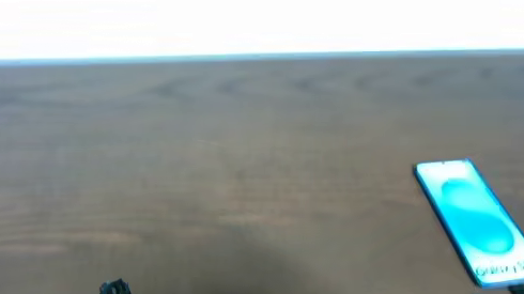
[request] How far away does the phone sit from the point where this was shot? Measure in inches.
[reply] 12.8
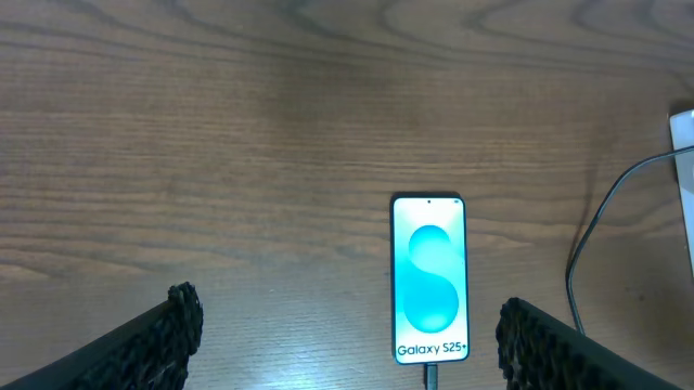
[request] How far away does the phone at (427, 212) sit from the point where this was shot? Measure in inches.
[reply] 13.5
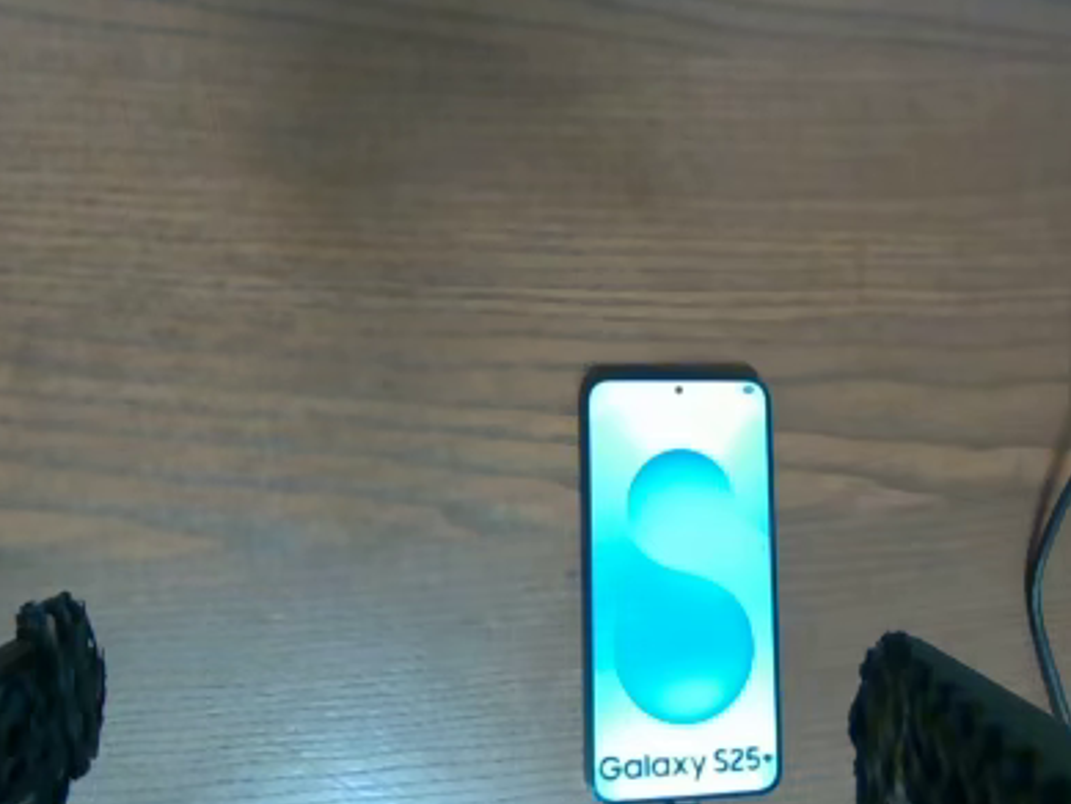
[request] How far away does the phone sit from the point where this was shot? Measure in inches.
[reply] 13.5
